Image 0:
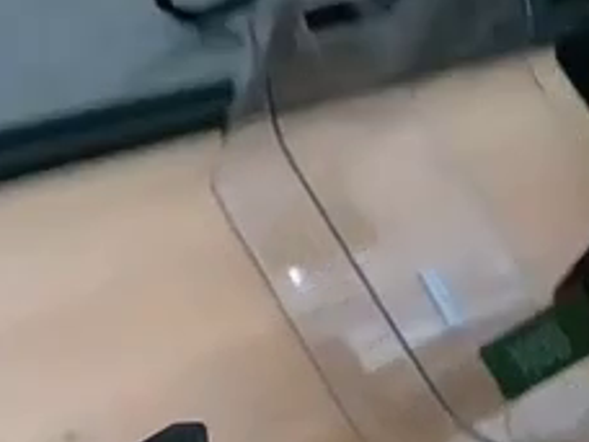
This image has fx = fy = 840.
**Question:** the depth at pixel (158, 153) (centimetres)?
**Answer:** 44.4 cm

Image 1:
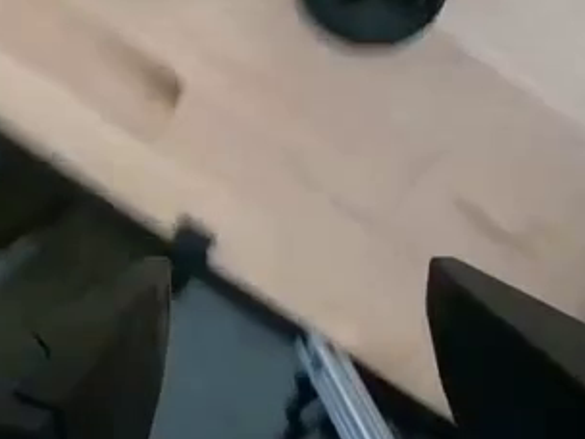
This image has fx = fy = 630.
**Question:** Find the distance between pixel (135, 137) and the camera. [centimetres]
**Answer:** 34.0 cm

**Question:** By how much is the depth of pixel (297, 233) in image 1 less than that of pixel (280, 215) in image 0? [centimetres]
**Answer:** 9.8 cm

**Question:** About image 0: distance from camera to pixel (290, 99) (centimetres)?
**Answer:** 46.4 cm

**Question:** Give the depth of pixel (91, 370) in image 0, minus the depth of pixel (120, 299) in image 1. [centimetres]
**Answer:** 28.8 cm

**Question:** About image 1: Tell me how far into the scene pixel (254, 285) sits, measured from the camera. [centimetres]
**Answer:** 38.1 cm

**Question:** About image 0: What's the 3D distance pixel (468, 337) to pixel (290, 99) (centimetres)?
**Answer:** 16.1 cm

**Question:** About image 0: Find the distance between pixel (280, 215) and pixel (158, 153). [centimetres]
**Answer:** 7.0 cm

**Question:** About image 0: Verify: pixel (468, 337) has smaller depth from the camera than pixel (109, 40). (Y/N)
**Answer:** Y

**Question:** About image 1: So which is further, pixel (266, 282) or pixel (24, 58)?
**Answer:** pixel (266, 282)

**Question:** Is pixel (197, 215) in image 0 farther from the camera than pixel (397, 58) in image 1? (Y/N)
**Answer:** Y

